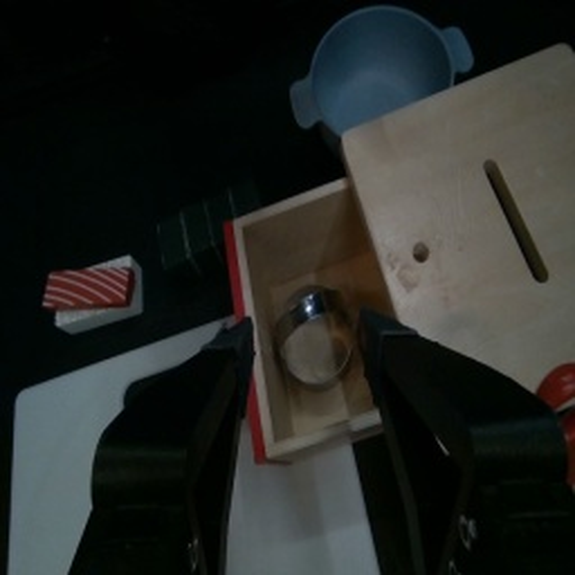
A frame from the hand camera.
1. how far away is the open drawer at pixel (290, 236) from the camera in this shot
26.2 cm.
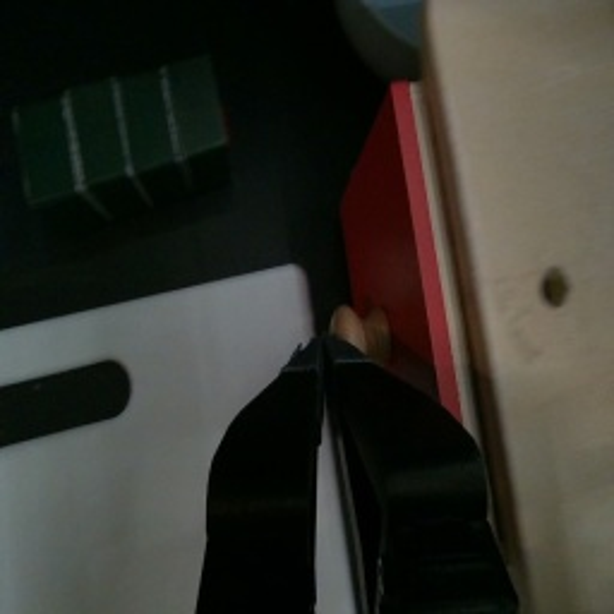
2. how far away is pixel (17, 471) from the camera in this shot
19.1 cm.
